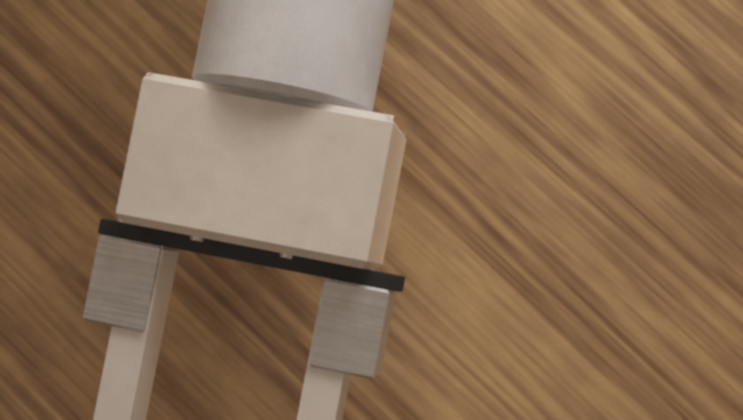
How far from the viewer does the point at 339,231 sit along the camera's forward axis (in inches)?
17.75

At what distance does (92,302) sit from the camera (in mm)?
473

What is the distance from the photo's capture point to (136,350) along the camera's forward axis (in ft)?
1.548

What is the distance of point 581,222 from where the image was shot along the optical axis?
2.052 feet

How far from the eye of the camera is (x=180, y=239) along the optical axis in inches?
18.78

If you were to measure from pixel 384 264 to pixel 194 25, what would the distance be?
0.155 metres

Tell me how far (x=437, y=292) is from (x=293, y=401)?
88mm

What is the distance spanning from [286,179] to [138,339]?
0.084 meters

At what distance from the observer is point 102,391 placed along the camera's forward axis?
47.2cm

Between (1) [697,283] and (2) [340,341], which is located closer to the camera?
(2) [340,341]

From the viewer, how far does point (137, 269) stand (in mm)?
472

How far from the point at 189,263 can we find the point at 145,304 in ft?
0.500

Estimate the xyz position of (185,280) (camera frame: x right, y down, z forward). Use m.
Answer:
(-0.091, 0.035, 0.621)

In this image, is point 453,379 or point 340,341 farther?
point 453,379

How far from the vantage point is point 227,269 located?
622 millimetres

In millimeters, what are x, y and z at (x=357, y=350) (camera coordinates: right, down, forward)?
(-5, 51, 460)

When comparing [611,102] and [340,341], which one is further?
[611,102]

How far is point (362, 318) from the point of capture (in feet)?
1.512

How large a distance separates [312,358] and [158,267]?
0.068 meters

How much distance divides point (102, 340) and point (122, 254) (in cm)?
15.6

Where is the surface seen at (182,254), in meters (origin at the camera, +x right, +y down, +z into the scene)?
(-0.093, 0.022, 0.623)
